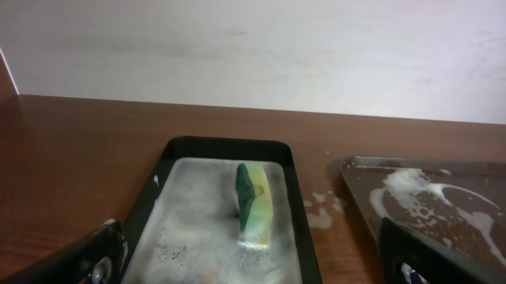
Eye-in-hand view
Moving forward 0.14 metres along where it's aimed, does the hand stay short of the sponge @ (251,184)? yes
